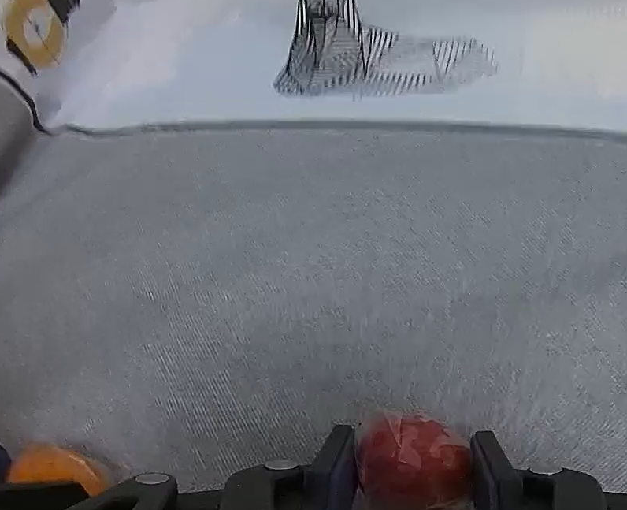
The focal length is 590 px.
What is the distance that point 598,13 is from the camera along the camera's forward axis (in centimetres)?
28.4

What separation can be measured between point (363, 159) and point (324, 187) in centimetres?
2.4

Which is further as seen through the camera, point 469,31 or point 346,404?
point 469,31

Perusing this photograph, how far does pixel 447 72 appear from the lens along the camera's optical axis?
303 millimetres

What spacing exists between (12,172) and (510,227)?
0.296 m

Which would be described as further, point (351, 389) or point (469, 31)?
point (469, 31)

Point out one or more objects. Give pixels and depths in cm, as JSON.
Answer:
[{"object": "small red fruit", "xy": [414, 467], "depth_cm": 12.5}, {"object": "orange fruit", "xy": [54, 467], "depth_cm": 16.4}]

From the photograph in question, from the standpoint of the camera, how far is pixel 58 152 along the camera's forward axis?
0.343 m

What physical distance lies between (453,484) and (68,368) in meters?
0.169

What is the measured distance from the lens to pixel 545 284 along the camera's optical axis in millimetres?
201

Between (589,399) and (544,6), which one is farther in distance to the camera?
(544,6)

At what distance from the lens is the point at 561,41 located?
0.291 meters

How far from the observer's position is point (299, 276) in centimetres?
23.2

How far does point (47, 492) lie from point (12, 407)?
10.0 cm

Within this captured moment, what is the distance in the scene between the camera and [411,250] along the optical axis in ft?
0.746

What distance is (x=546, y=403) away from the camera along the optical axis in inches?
6.75

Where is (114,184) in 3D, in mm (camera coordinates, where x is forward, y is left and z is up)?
(306, 108, 39)

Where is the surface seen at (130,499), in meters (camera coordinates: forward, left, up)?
(0.086, 0.031, -0.038)
